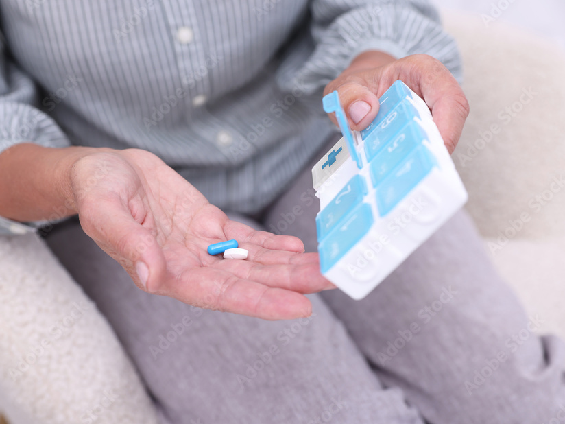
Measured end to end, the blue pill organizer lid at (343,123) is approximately 4.8 cm.
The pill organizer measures 7.9 cm across.
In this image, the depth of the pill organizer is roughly 37.7 cm.
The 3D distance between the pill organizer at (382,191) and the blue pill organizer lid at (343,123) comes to 6.1 cm.
